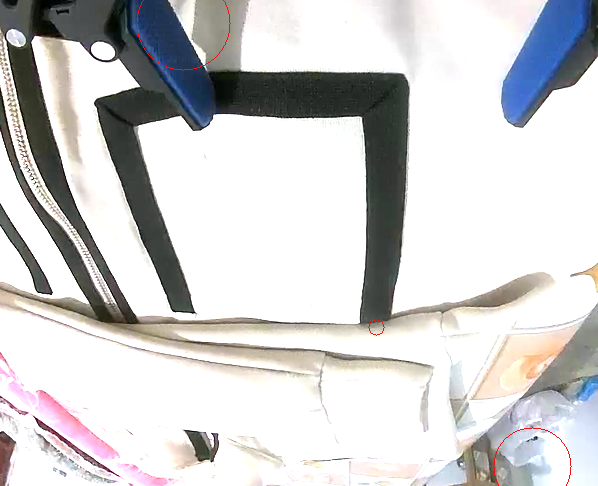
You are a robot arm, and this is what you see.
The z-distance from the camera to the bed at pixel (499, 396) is 23.6 centimetres.
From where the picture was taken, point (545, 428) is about 113.2 centimetres away.
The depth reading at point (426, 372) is 18.1 centimetres.
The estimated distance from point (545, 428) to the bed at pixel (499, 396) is 142.7 centimetres.
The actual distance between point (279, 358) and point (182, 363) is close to 6.0 centimetres.
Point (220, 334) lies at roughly 19.5 centimetres from the camera.
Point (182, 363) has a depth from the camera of 20.0 centimetres.
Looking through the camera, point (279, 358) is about 19.4 centimetres away.
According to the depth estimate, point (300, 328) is 18.8 centimetres from the camera.
